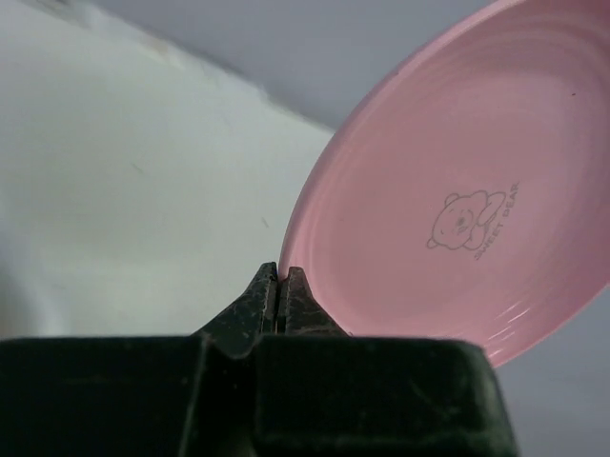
sensor-to-pink plate at (457, 190) distance: 15.6 centimetres
the surface at (153, 28) z distance from camera: 51.4 centimetres
straight-line distance the pink plate at (457, 190) to the surface at (32, 259): 38.1 centimetres
the surface at (153, 28) → the surface at (55, 210) length: 29.8 centimetres
farther target (the surface at (113, 16), the surface at (446, 114)): the surface at (113, 16)
nearer the camera, the surface at (32, 259) or the surface at (443, 181): the surface at (443, 181)
the surface at (68, 271) depth from viewpoint: 37.4 centimetres
